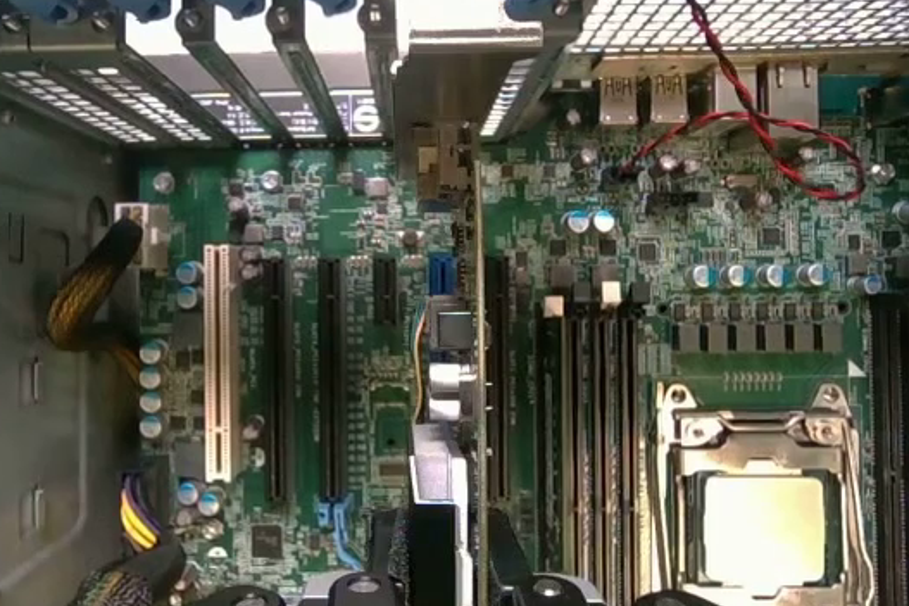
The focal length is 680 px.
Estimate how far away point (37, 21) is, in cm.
15.1
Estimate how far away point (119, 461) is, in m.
0.26
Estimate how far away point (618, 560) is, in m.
0.25
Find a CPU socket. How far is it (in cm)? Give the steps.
Location: (754, 491)
Opposite edges: (654, 520), (861, 520)
Span in the image = 861 − 654 = 207 px
Real span ≈ 7.6 cm
Distance from the camera = focal length × real span / span in the image = 680 × 7.6 / 207 = 25.0 cm
